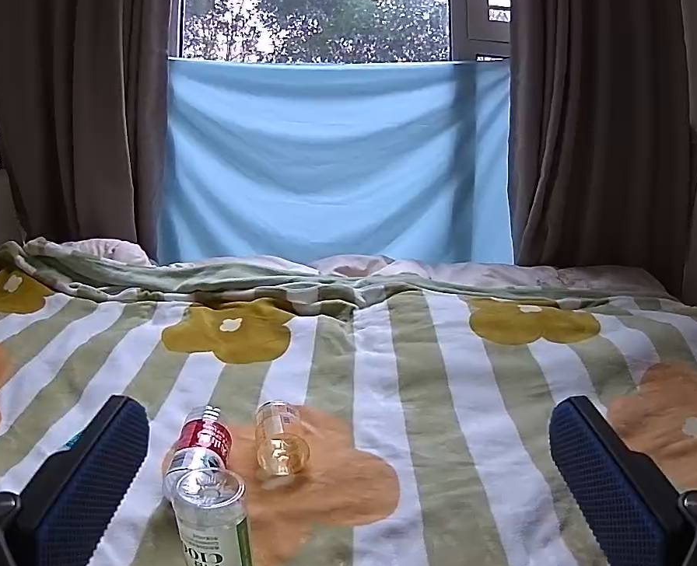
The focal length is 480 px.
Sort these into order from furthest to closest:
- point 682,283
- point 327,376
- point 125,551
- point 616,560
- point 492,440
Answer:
point 682,283, point 327,376, point 492,440, point 125,551, point 616,560

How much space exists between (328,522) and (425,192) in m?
1.115

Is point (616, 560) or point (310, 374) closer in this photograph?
point (616, 560)

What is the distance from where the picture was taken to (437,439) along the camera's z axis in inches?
22.22

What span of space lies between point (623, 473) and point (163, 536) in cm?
44.1

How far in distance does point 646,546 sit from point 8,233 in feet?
4.987

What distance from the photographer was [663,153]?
1.070m

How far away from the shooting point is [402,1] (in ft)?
4.160

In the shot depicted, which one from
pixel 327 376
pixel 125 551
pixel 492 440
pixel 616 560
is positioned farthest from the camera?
pixel 327 376

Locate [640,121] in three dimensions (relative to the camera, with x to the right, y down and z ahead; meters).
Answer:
(0.785, -0.423, 1.054)

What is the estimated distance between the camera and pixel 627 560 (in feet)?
0.224

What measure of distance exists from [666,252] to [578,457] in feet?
4.495

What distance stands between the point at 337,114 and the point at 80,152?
2.457 ft

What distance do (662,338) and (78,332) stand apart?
102.1 centimetres

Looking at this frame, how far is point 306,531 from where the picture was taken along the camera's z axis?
42.0 centimetres

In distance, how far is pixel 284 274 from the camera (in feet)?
3.363

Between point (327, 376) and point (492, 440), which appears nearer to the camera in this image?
point (492, 440)

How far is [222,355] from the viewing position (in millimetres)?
769

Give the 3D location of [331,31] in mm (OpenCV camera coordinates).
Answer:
(-49, -755, 1296)

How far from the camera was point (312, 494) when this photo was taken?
473 mm

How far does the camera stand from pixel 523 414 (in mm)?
598

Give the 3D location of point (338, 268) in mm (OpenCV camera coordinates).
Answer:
(-23, -35, 1155)

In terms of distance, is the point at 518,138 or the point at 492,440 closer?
the point at 492,440
